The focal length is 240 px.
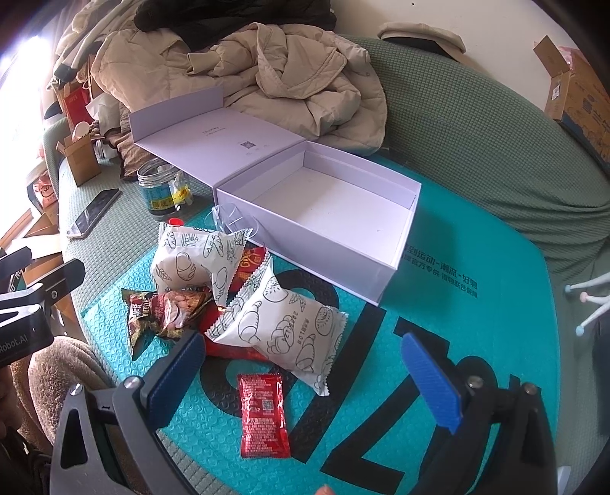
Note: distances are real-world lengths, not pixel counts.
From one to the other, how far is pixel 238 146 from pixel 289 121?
0.543 feet

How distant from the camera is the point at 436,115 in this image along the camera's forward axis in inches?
15.77

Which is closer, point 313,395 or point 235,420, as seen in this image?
point 235,420

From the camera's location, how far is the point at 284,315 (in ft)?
0.553

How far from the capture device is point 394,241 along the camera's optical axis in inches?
12.41

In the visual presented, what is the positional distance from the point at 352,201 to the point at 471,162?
34.8 centimetres

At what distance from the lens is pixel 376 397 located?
0.181 metres

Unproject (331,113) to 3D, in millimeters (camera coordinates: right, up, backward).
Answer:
(61, 318, -419)

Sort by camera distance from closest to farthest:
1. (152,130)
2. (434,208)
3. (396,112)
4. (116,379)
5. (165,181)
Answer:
(116,379), (165,181), (152,130), (434,208), (396,112)

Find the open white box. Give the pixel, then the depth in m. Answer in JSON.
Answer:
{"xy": [332, 213], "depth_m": 0.341}

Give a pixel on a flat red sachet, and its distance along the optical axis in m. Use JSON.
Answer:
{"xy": [263, 415], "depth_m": 0.161}

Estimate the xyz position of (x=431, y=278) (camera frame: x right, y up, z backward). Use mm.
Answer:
(171, -20, -279)

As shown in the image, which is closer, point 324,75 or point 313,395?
point 313,395

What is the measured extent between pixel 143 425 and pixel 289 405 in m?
0.154

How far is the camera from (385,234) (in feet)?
1.063

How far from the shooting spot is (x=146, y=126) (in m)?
0.294

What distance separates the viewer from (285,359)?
0.167m

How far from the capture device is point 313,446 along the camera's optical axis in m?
0.150

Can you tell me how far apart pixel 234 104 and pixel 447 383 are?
57.3 cm

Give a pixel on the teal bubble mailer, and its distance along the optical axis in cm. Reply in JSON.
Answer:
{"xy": [381, 400], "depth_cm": 17.9}
